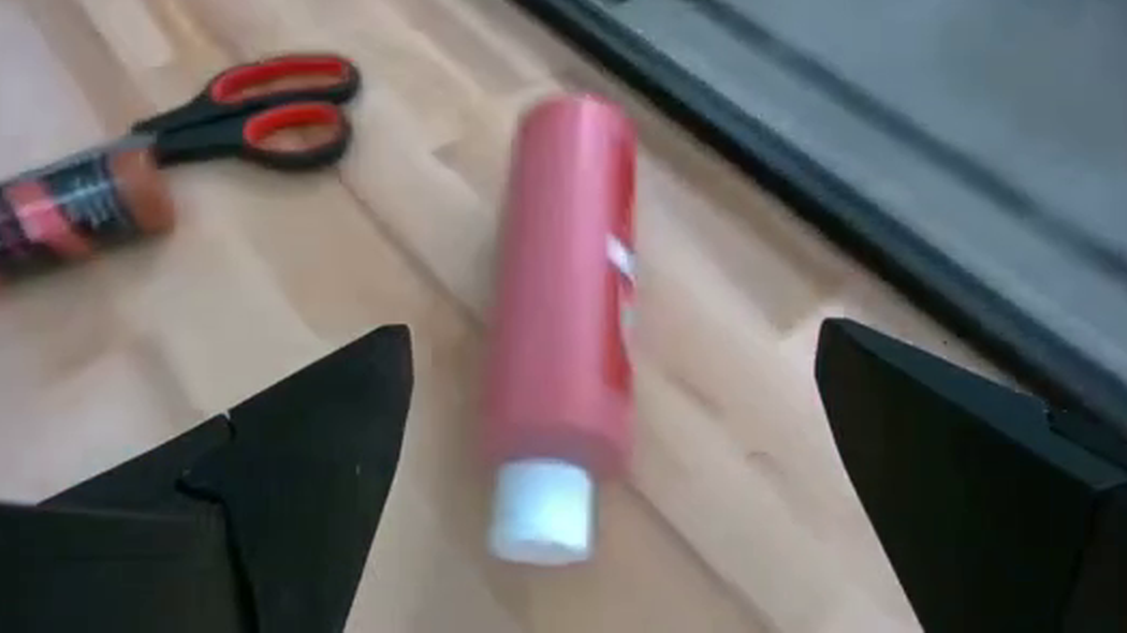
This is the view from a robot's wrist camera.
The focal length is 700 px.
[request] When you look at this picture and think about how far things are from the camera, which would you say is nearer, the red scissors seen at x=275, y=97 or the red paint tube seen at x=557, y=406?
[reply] the red paint tube
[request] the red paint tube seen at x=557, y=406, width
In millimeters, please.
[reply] 42 millimeters
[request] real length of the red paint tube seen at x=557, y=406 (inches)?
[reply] 6.5 inches
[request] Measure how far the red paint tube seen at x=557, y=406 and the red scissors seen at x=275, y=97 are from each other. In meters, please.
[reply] 0.217 meters
